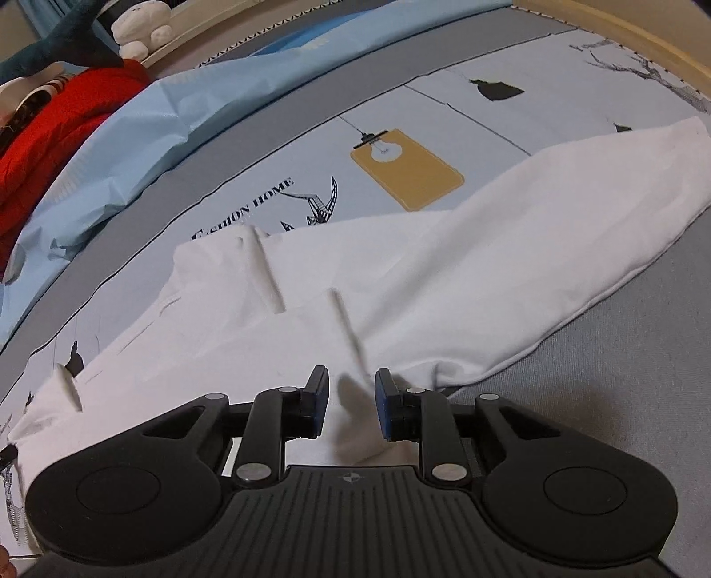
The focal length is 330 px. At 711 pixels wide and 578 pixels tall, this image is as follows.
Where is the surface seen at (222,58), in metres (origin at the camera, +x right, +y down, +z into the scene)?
(-0.382, -0.704, 0.737)

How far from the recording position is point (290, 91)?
438 millimetres

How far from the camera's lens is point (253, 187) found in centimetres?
33.0

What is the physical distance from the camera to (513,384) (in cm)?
16.8

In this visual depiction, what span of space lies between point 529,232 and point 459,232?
54mm

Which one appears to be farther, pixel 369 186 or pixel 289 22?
pixel 289 22

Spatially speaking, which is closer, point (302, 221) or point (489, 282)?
point (489, 282)

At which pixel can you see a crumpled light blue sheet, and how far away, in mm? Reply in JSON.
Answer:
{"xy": [147, 134], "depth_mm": 408}

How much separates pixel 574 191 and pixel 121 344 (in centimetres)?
44.7

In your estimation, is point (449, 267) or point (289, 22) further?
point (289, 22)

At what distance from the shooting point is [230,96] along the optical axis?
41.4 cm

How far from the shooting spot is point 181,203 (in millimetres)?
370

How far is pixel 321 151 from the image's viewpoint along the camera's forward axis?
325 millimetres

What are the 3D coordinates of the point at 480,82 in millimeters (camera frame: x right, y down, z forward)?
(153, -258, 317)

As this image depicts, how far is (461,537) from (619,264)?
0.736 feet

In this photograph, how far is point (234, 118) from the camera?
43.0 centimetres

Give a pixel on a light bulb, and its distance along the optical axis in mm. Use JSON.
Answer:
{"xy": [386, 153], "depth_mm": 293}

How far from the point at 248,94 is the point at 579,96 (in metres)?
0.453

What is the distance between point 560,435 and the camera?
0.062 meters
